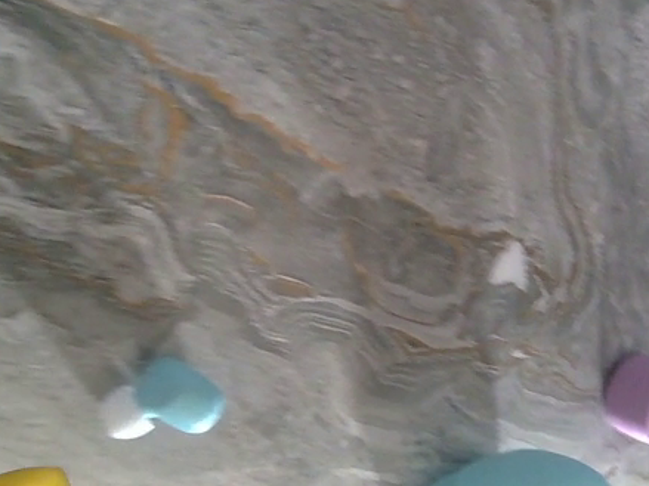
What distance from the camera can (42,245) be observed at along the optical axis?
127 mm

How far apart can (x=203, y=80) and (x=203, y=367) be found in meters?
0.072

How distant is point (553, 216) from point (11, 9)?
0.186 m

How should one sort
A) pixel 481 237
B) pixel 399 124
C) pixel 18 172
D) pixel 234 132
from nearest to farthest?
pixel 18 172 → pixel 234 132 → pixel 399 124 → pixel 481 237

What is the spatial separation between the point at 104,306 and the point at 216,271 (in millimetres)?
28

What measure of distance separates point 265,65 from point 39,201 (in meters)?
0.062

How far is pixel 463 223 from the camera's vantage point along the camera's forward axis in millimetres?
196

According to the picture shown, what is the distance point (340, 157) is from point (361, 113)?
0.046 feet

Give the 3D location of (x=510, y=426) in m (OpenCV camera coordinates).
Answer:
(0.076, 0.075, 0.230)

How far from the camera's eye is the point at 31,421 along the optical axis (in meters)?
0.131

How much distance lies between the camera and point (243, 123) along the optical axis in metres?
0.148

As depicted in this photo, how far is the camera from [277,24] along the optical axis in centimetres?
14.8

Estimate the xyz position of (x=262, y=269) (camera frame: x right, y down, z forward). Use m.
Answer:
(-0.016, 0.007, 0.157)

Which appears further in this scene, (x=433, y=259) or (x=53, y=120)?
(x=433, y=259)

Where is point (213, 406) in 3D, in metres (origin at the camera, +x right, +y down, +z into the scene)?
(-0.027, 0.040, 0.142)

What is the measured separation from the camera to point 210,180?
145 mm

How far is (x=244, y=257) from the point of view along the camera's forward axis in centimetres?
15.3

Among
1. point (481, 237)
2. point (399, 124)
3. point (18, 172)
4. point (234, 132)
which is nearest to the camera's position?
point (18, 172)

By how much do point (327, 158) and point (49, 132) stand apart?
0.228ft

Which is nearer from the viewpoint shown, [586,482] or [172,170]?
[172,170]

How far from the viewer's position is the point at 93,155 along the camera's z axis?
0.426ft

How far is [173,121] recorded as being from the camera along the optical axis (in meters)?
0.138

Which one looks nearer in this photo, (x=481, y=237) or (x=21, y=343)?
(x=21, y=343)
